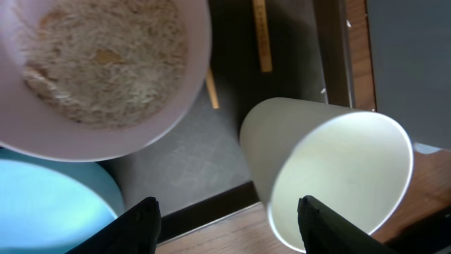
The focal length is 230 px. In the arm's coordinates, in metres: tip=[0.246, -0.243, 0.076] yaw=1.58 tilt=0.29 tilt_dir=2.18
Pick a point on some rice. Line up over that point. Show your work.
Rice: at (103, 49)
Where the gripper would land: (199, 142)
Gap right in the image ≈ -0.053 m
Gap up in the image ≈ 0.064 m
Image right, in the arm's axes = (cos(yaw), sin(yaw)) = (cos(1.58), sin(1.58)) = (-0.009, 1.000)
Image up, in the arm's axes = (-sin(yaw), cos(yaw)) = (-1.000, -0.009)
Move = gap right · image right + gap up · image up = -0.053 · (-0.009, 1.000) + 0.064 · (-1.000, -0.009) = (-0.064, -0.054) m
New position = tip + move = (0.246, -0.243) + (-0.064, -0.054) = (0.182, -0.297) m
Distance to move = √((-0.064)² + (-0.054)²) = 0.084 m
Lined up to begin with (within 0.02 m)? 0.084 ≥ 0.02, so no
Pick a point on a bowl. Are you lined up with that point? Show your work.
Bowl: at (39, 133)
Where the gripper would land: (199, 142)
Gap right in the image ≈ -0.085 m
Gap up in the image ≈ 0.023 m
Image right, in the arm's axes = (cos(yaw), sin(yaw)) = (cos(1.58), sin(1.58)) = (-0.009, 1.000)
Image up, in the arm's axes = (-sin(yaw), cos(yaw)) = (-1.000, -0.009)
Move = gap right · image right + gap up · image up = -0.085 · (-0.009, 1.000) + 0.023 · (-1.000, -0.009) = (-0.022, -0.085) m
New position = tip + move = (0.246, -0.243) + (-0.022, -0.085) = (0.224, -0.328) m
Distance to move = √((-0.022)² + (-0.085)²) = 0.088 m
Lined up (within 0.02 m)? 0.088 ≥ 0.02, so no
